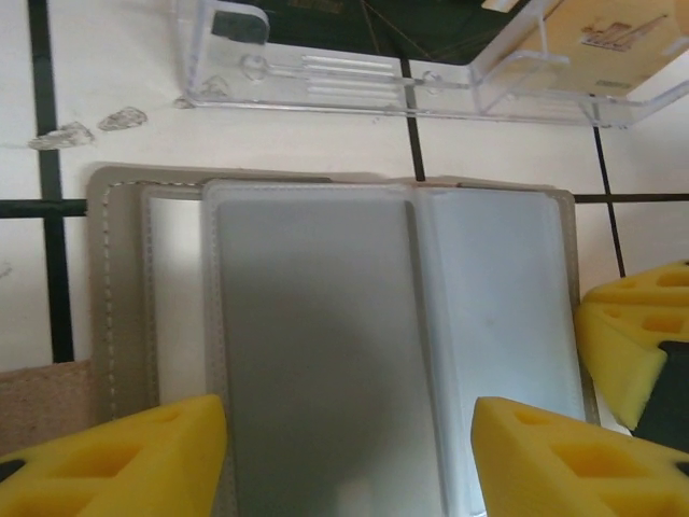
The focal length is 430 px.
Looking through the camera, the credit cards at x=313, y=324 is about 0.104 m away.
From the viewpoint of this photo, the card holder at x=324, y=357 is 0.104 m away.
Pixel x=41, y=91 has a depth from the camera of 0.092 m.
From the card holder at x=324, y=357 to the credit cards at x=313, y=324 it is 0.008 m.
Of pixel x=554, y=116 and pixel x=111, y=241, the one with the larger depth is pixel x=554, y=116.
